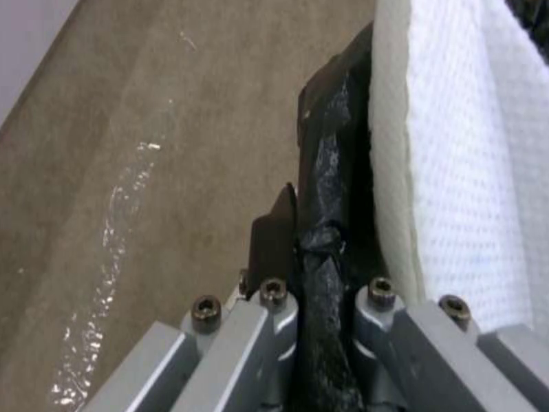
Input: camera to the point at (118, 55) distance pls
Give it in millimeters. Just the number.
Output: 658
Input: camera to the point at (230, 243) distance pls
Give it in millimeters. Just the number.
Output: 553
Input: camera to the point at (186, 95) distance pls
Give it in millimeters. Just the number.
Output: 652
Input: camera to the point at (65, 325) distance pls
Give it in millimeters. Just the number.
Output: 460
